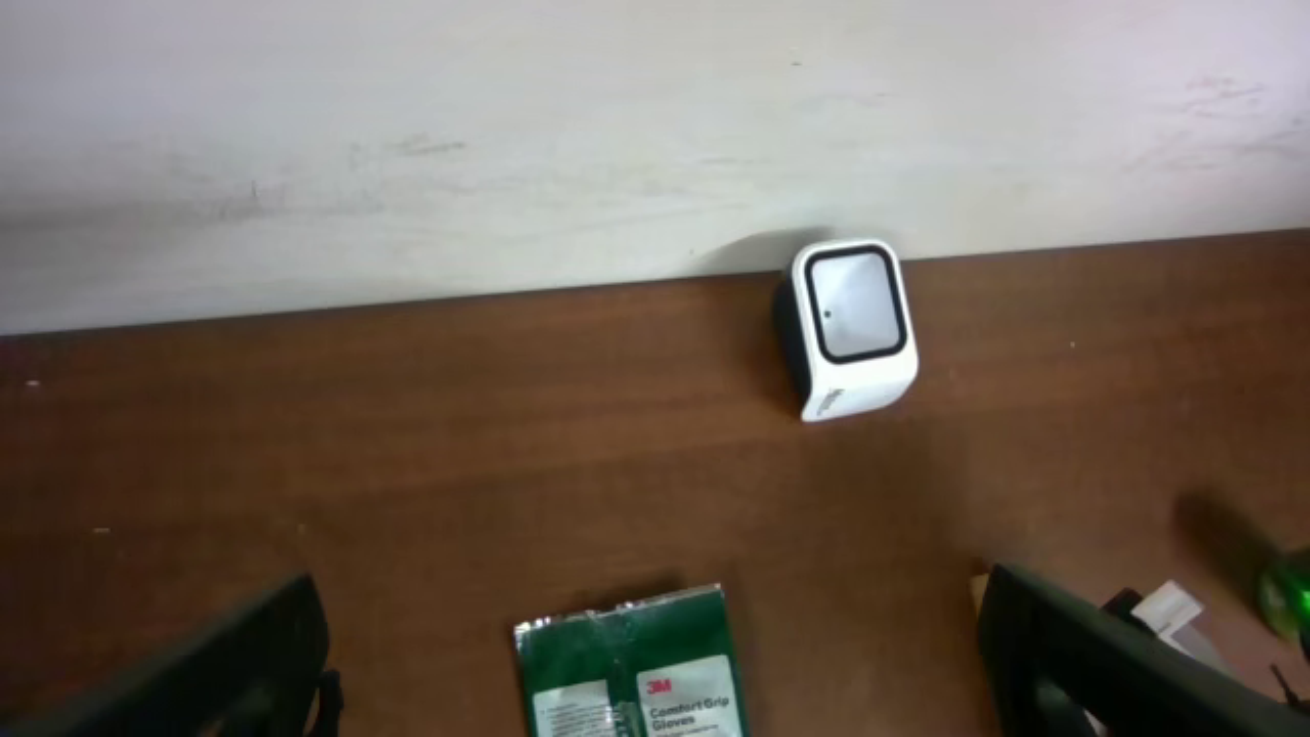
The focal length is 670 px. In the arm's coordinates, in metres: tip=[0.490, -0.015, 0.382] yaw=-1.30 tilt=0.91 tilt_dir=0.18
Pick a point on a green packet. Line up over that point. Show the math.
Green packet: at (629, 666)
Going straight down, the gripper lands at: (586, 670)
Error right in the picture ≈ 0.029 m
Error up in the picture ≈ 0.003 m
Picture right, in the arm's axes = (cos(yaw), sin(yaw)) = (cos(-1.30), sin(-1.30)) = (0.267, -0.964)
Picture up, in the arm's axes = (-sin(yaw), cos(yaw)) = (0.964, 0.267)
Move = error right * picture right + error up * picture up = 0.029 * (0.267, -0.964) + 0.003 * (0.964, 0.267) = (0.011, -0.027) m
New position = tip + move = (0.490, -0.015) + (0.011, -0.027) = (0.501, -0.042) m
Length of the move = sqrt(0.011^2 + (-0.027)^2) = 0.029 m
Already lined up (within 0.02 m)? 0.029 >= 0.02, so no
